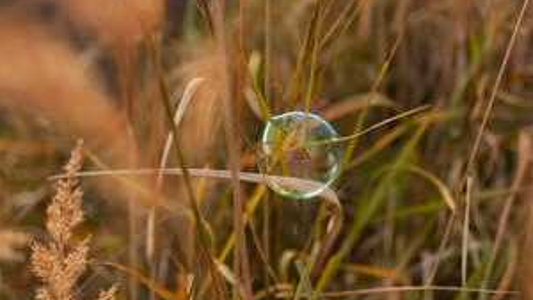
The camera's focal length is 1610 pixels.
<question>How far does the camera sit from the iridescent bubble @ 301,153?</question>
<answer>About 0.689 m.</answer>
